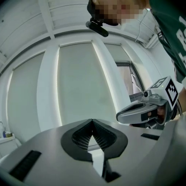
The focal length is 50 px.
(1) Please report the distance between the lens and pixel column 75, row 50. Round it.
Solution: 88 cm
(2) What distance is pixel column 73, row 116 from the camera at? Round it.
Solution: 63 cm
(3) Is it pixel column 80, row 97 or pixel column 114, row 50 that's farther from the camera?
Solution: Pixel column 114, row 50
(4) Report the depth value at pixel column 72, row 62. Round it.
Solution: 81 cm
